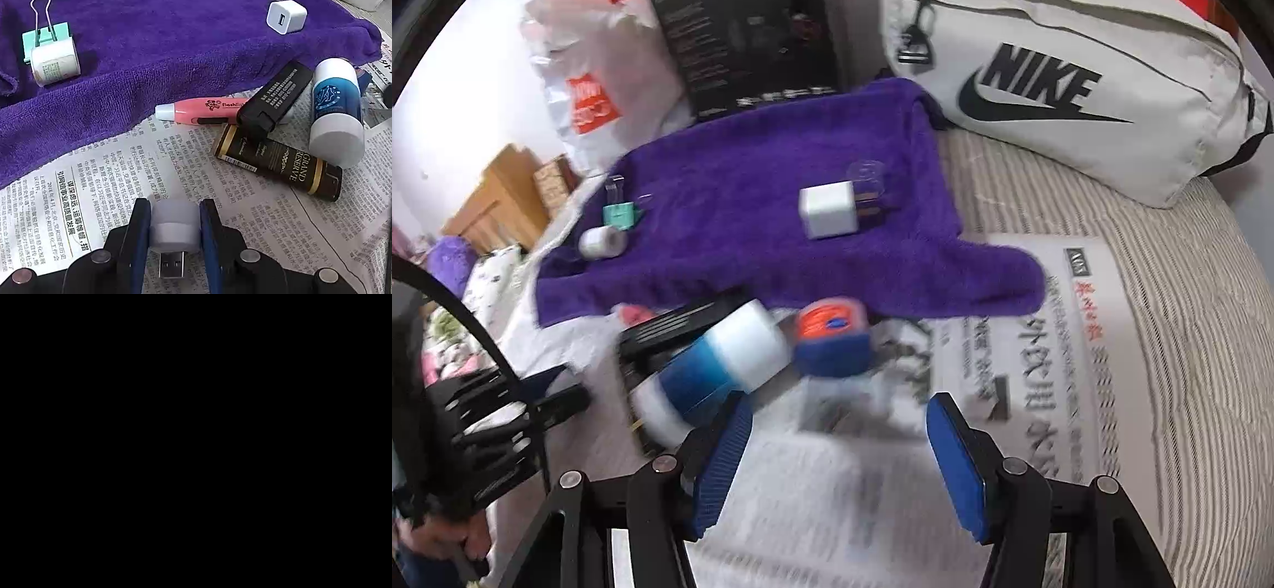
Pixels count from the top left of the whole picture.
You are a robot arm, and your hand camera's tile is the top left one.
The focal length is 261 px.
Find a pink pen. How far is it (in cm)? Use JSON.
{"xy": [203, 110], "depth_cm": 15.2}
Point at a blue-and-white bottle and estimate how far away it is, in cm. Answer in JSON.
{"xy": [337, 111], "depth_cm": 12.8}
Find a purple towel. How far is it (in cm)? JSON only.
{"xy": [144, 50], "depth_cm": 19.4}
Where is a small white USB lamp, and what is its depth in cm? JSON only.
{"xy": [173, 224], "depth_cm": 10.3}
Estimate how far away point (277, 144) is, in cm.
14.1
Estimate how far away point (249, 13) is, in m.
0.237
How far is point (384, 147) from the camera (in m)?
0.152
